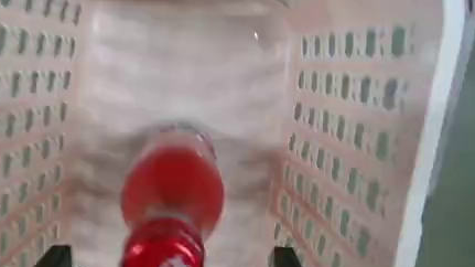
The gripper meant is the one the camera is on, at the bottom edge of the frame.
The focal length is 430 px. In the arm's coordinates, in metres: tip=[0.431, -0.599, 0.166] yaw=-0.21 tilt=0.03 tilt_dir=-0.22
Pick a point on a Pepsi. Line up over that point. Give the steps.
Pepsi: pixel (174, 187)
Where the gripper would land: (174, 259)
Error right in the picture ≈ -0.002 m
Error up in the picture ≈ 0.018 m
Picture right, in the arm's axes = (cos(yaw), sin(yaw)) = (cos(-0.21), sin(-0.21)) = (0.978, -0.208)
Picture up, in the arm's axes = (-sin(yaw), cos(yaw)) = (0.208, 0.978)
Move = error right × picture right + error up × picture up = -0.002 × (0.978, -0.208) + 0.018 × (0.208, 0.978) = (0.002, 0.018) m
Target = tip + move = (0.431, -0.599) + (0.002, 0.018) = (0.433, -0.581) m
Distance to move = √(0.002² + 0.018²) = 0.018 m
Lined up already (within 0.02 m)? 0.018 < 0.02, so yes
